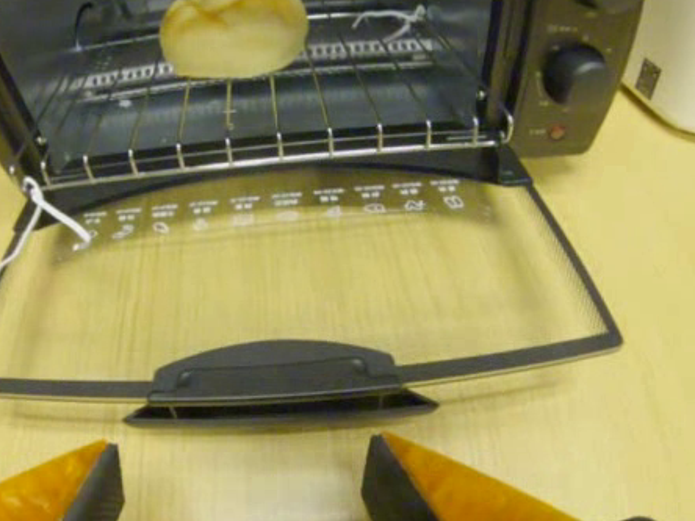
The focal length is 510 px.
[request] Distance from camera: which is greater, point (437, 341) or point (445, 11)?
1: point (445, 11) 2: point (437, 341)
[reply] 1
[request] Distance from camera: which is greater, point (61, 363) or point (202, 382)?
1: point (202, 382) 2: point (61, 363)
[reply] 2
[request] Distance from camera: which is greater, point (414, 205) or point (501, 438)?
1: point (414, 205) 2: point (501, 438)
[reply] 1
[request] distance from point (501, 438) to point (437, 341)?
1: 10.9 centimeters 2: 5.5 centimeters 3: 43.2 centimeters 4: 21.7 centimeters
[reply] 2
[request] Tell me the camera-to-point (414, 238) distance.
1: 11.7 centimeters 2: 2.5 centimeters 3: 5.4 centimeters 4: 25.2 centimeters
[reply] 4
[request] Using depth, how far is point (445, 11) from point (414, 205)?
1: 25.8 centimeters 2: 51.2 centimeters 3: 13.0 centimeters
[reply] 3
